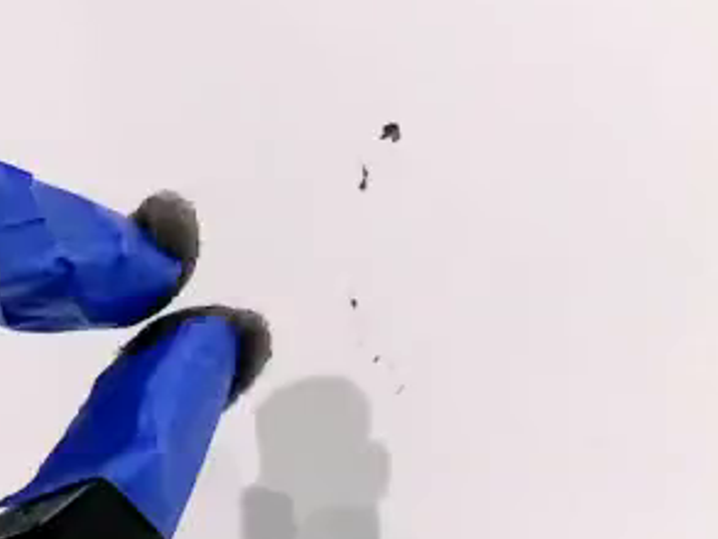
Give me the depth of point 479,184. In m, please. 0.158 metres
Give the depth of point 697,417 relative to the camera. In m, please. 0.133 metres
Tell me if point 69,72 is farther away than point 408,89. Yes
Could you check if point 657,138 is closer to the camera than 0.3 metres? Yes
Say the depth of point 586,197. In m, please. 0.149 metres
